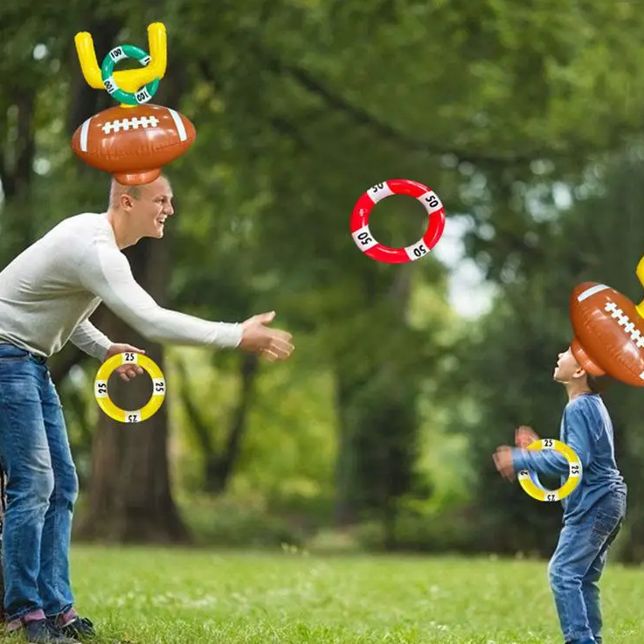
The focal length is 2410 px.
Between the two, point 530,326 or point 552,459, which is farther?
point 530,326

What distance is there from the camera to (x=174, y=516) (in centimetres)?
3599

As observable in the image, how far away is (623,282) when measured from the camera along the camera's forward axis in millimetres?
37180

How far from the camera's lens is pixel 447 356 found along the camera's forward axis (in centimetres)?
4073

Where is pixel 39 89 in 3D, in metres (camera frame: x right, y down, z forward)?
(-3.48, -2.87, 29.76)

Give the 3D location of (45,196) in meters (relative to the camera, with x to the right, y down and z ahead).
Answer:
(-3.70, -1.69, 32.29)

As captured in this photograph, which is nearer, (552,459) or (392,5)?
(552,459)

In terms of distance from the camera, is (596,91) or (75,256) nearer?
(75,256)

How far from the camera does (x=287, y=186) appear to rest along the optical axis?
1464 inches

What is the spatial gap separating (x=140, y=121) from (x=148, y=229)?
1.93 ft

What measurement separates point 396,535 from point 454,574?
18499 mm

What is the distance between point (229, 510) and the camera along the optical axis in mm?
47548

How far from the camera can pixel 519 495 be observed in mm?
37005

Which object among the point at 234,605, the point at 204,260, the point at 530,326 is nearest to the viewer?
the point at 234,605

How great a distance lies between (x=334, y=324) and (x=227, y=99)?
10.5 m

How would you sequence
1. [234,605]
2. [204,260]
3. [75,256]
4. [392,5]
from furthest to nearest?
1. [204,260]
2. [392,5]
3. [234,605]
4. [75,256]

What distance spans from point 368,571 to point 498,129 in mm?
14264

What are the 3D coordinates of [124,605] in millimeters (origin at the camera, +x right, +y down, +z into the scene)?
(-1411, 2029, 17228)

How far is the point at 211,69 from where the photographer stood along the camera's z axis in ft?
109

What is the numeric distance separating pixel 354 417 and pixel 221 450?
2818 centimetres

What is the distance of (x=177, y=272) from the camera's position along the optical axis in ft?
166

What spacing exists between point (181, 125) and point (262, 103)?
2133cm

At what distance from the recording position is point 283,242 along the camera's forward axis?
131ft
